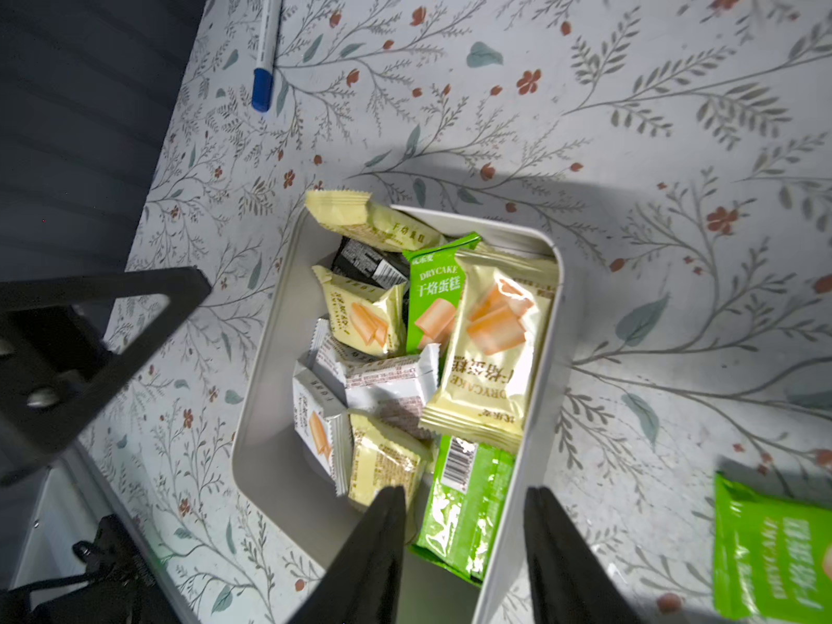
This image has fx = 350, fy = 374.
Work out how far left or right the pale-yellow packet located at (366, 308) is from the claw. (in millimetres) 63 mm left
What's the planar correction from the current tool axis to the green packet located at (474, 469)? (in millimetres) 2 mm right and 56 mm down
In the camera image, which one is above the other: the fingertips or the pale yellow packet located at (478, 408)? The pale yellow packet located at (478, 408)
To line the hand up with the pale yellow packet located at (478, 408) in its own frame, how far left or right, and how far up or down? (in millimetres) 4 mm right and 27 mm down
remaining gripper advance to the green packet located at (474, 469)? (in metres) Roughly 0.058 m
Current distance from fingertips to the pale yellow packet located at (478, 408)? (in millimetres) Roughly 71 mm
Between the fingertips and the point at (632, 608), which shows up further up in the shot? The fingertips
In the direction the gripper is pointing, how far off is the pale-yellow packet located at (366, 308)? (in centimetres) Roughly 12.8 cm
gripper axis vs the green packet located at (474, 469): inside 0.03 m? No
